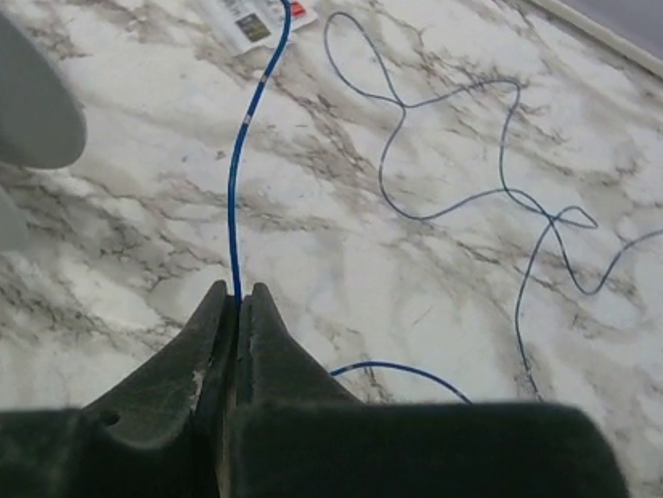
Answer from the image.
**Question:** From where this photo was taken, how far away is point (x=434, y=58), in inches? Tell me briefly.
**Answer:** Close to 20.2 inches.

**Question:** Looking at this photo, what's the depth of point (x=18, y=130), in inches? Tell me briefly.
**Answer:** 13.6 inches from the camera.

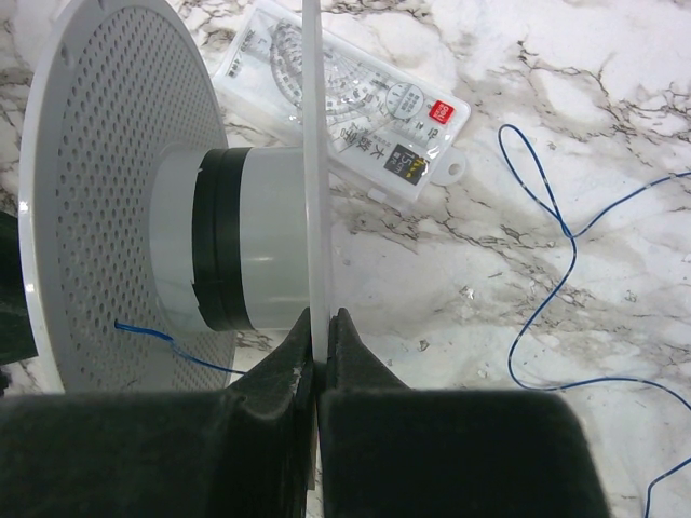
**Question:** From where this photo was taken, how far away is the white marble table at pixel (x=606, y=66), in inches? Tell me briefly.
**Answer:** Close to 10.4 inches.

**Question:** Looking at this photo, what's the depth of point (x=127, y=291), in inches? Tell me briefly.
**Answer:** 5.2 inches from the camera.

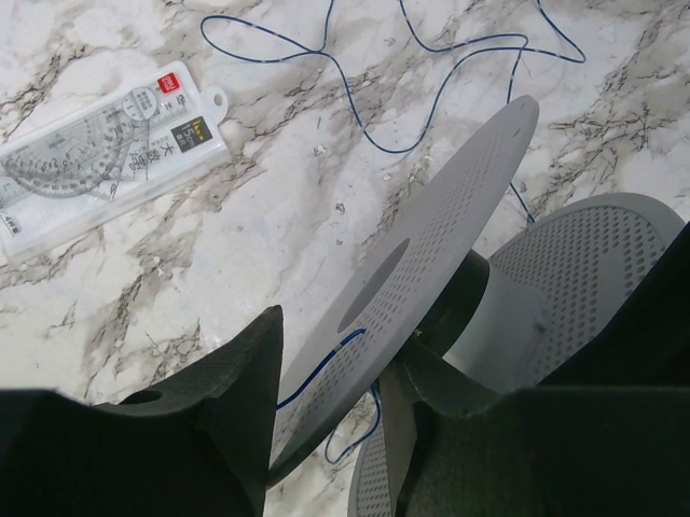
**Question:** From where this photo was taken, how far away is point (x=670, y=294), in inches? Tell me briefly.
**Answer:** Close to 4.4 inches.

**Question:** Looking at this photo, what's the depth of point (x=552, y=57), in inches? Tell me briefly.
**Answer:** 12.6 inches from the camera.

